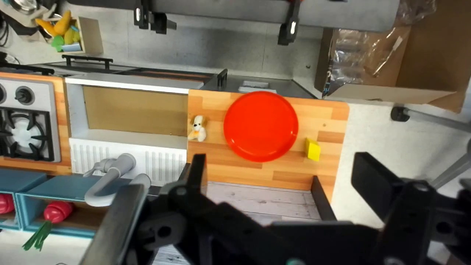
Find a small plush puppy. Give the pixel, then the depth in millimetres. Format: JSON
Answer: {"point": [198, 129], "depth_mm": 637}
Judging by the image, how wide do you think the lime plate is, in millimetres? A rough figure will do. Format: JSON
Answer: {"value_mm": null}
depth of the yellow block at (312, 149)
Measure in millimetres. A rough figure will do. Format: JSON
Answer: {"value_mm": 632}
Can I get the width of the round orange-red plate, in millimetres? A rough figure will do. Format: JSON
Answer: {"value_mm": 184}
